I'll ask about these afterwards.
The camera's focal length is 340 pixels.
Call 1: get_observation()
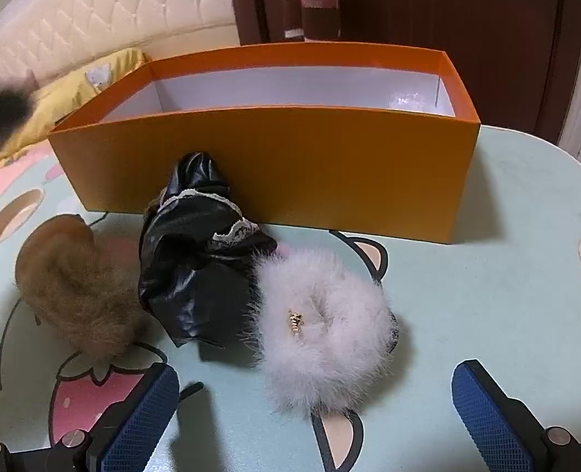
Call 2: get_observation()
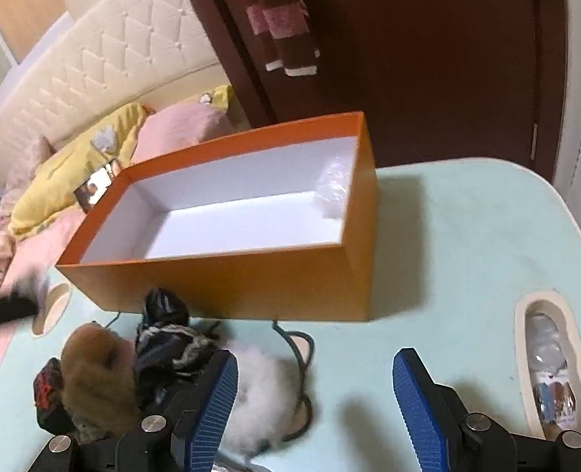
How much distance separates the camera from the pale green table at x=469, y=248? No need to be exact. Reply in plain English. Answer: Approximately 20 cm.
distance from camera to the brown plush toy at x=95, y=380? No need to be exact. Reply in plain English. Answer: Estimated at 17 cm.
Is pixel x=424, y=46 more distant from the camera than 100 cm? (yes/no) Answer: no
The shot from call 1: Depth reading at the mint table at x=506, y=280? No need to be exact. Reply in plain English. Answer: Roughly 13 cm.
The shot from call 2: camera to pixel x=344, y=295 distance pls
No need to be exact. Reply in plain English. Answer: I'd estimate 17 cm.
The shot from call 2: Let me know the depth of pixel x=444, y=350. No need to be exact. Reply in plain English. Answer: Estimated at 16 cm.
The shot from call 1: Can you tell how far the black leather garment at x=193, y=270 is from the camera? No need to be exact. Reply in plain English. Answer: 11 cm, roughly.
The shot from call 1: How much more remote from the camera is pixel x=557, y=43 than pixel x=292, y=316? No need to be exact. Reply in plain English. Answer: Depth difference is 37 cm.
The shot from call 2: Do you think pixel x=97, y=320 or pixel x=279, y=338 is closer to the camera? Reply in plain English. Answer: It's pixel x=279, y=338.
